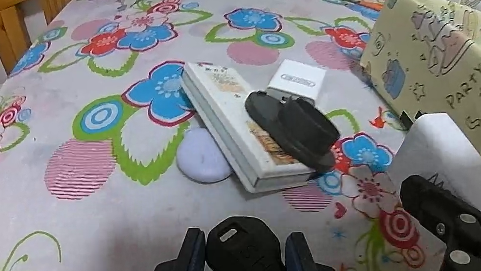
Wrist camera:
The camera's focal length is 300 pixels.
Query: If the lens is focused on the black key at x=245, y=256, should I tell the photographer to turn the focus farther or nearer to sharpen the white book?
[a] nearer
[b] farther
Result: [b] farther
Query: A list sorted from nearest to farthest from the camera puts the black key at x=245, y=256 before the white book. Is that order wrong or correct?
[a] correct
[b] wrong
Result: [a] correct
